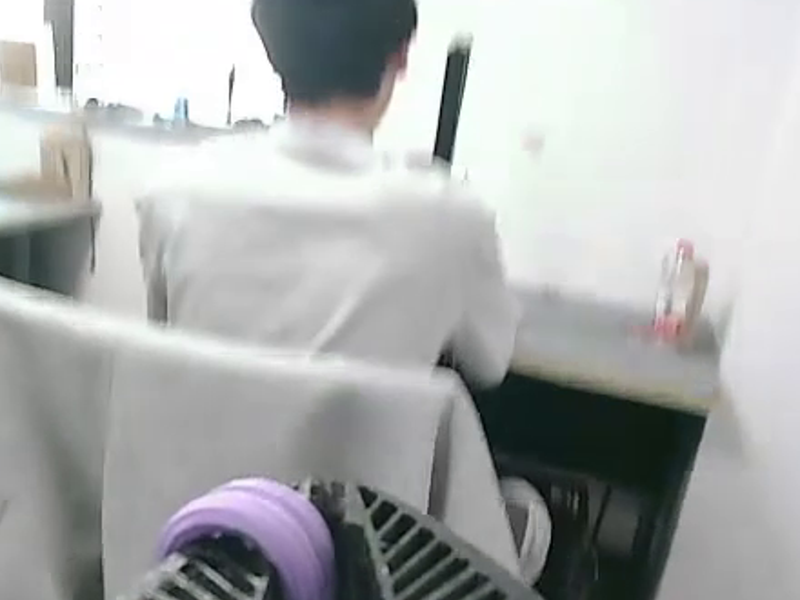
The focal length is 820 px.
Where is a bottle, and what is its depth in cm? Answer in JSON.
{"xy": [686, 273], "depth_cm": 167.0}
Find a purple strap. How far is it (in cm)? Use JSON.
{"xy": [257, 519], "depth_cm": 11.8}
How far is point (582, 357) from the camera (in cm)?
158.5
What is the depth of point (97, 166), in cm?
229.6
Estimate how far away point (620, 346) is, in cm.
166.7
